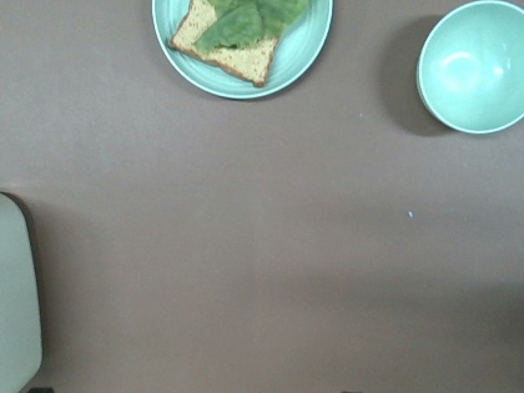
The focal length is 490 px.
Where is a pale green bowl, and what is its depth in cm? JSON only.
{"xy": [483, 61], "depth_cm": 53.8}
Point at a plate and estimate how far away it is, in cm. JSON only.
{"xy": [301, 44], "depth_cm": 54.9}
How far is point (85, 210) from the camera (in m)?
0.600
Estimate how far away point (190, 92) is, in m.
0.572
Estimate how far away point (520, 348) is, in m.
0.607
